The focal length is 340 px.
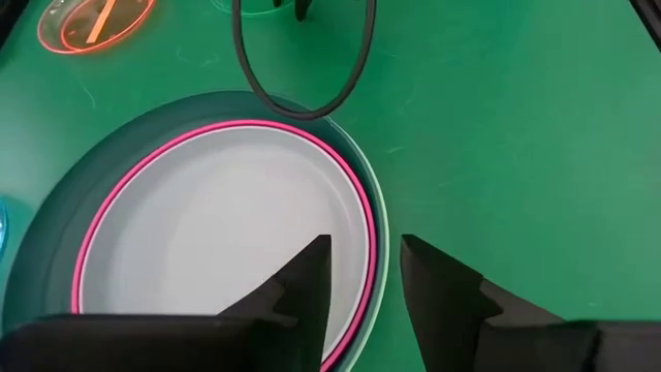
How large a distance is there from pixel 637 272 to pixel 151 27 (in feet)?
1.67

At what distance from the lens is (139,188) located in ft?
0.81

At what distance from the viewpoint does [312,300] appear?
0.226 feet

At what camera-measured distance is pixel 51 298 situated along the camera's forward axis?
21.7cm

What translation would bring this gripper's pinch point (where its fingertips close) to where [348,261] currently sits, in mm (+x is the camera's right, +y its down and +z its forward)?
(-1, 25, 96)

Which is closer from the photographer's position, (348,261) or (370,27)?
(348,261)

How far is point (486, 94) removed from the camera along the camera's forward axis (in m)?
0.28

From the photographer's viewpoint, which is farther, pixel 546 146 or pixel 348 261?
pixel 546 146

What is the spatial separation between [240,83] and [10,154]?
0.825 ft

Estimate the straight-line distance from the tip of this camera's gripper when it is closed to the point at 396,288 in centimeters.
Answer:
12.5

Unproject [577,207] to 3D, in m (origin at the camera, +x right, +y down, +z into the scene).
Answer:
(0.167, 0.012, 0.226)

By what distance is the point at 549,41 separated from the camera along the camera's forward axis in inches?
11.33

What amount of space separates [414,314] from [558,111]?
0.805 ft

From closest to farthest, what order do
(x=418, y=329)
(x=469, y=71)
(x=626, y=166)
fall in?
(x=418, y=329) → (x=626, y=166) → (x=469, y=71)

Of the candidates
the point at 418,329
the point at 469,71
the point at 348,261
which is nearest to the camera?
the point at 418,329

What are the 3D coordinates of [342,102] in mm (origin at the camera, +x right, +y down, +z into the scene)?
(8, -76, 295)

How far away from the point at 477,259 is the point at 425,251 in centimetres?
15.0

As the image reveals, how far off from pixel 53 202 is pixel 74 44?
27.1cm

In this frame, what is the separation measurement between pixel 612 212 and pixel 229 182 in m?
0.27

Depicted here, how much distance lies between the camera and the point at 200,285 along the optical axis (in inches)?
9.42

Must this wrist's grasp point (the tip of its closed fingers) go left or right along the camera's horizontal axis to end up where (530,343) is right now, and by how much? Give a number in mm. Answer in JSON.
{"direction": "right", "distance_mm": 17}

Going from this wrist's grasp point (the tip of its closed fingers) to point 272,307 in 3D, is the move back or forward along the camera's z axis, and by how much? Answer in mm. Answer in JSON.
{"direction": "back", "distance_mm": 49}

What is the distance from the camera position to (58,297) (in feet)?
0.72

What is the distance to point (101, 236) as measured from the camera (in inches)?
9.36

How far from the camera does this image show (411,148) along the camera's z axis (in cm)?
26.5

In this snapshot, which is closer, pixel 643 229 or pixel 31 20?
pixel 643 229

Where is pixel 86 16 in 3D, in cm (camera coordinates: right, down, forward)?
(-31.9, -22.3, 42.6)
